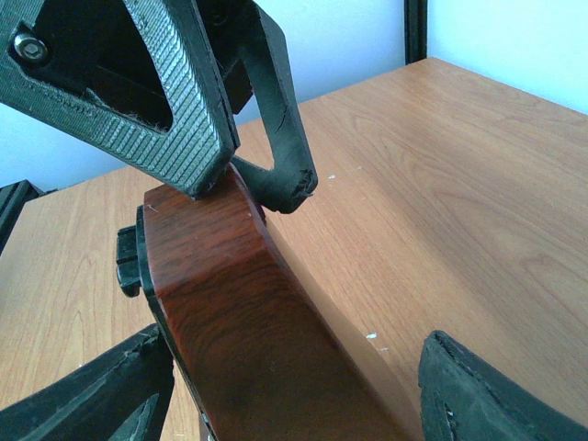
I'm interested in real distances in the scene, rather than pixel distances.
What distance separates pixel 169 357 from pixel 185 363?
0.013 metres

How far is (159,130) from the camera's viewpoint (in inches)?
3.25

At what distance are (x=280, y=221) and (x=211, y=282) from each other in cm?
30.5

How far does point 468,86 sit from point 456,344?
0.521 m

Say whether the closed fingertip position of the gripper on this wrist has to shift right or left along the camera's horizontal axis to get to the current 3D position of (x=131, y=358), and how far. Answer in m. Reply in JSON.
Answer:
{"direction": "left", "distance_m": 0.035}

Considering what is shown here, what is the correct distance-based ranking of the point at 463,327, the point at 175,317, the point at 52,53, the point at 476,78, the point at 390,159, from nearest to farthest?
1. the point at 175,317
2. the point at 52,53
3. the point at 463,327
4. the point at 390,159
5. the point at 476,78

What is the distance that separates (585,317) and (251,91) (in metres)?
0.257

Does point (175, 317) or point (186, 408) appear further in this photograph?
point (186, 408)

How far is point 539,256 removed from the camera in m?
0.277

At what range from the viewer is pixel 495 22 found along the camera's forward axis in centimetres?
47.9

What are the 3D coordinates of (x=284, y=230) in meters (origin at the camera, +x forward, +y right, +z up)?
(0.367, -0.009, -0.012)

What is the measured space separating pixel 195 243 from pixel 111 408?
0.034 meters

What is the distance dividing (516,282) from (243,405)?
25.3 centimetres

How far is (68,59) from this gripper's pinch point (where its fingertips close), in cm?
10.2

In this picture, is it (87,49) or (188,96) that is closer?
(188,96)

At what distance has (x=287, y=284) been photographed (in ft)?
0.255

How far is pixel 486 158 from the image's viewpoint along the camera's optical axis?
0.381 meters

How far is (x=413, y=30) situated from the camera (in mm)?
636

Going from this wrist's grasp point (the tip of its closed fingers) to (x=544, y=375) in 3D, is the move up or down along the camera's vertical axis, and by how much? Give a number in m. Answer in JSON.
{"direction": "down", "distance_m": 0.062}

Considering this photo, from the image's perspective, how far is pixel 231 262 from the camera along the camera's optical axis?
0.073 metres

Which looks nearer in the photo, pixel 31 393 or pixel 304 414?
pixel 304 414

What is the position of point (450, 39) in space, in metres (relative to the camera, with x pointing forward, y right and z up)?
(0.576, 0.254, 0.289)

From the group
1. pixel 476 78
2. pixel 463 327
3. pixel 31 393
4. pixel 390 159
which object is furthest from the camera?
pixel 476 78

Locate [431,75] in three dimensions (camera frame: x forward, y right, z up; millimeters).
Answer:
(560, 216, 224)

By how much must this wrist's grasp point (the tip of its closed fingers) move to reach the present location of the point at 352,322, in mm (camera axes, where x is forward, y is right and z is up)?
(174, 43, -46)

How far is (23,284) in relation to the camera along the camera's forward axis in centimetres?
39.7

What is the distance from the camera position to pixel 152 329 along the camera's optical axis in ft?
0.288
